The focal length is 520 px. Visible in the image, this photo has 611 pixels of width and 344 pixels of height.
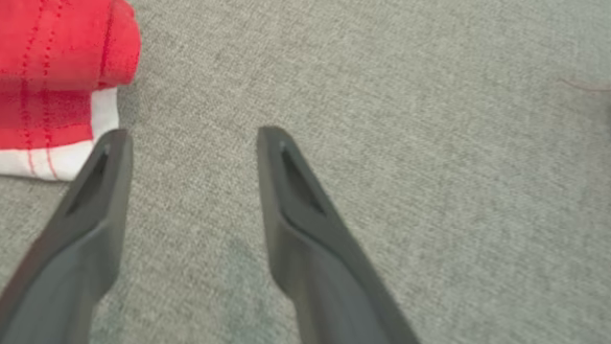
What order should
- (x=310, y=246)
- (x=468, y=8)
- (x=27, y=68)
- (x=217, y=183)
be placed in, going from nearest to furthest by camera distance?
(x=310, y=246) < (x=27, y=68) < (x=217, y=183) < (x=468, y=8)

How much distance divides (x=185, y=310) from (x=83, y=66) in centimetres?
6.2

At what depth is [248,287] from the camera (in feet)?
0.42

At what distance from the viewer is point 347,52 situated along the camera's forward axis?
0.581ft

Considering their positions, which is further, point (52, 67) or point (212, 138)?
point (212, 138)

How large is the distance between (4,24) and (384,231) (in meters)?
0.11

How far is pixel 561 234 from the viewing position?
16.2 cm

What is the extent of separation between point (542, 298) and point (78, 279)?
4.70 inches

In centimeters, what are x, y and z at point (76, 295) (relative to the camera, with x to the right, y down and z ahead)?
(-3.2, 1.8, 7.1)

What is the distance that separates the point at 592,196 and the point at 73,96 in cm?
15.0

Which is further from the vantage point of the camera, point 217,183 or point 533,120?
point 533,120

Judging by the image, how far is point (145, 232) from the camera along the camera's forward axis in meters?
0.12

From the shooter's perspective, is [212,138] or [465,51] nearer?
[212,138]

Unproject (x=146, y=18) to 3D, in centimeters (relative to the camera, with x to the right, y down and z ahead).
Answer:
(-5.1, -5.0, 16.0)

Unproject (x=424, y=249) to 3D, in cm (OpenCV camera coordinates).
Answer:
(2.9, 1.9, 14.7)

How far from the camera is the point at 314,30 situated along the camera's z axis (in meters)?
0.18

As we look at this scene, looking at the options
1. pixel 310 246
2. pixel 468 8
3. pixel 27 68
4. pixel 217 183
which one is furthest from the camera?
pixel 468 8

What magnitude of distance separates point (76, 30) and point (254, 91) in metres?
0.06

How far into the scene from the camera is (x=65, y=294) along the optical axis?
0.07 m

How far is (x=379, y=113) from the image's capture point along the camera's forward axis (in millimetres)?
166

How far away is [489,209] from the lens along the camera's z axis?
159 millimetres

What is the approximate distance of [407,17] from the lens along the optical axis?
197 millimetres

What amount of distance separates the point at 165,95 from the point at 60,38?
0.128 feet
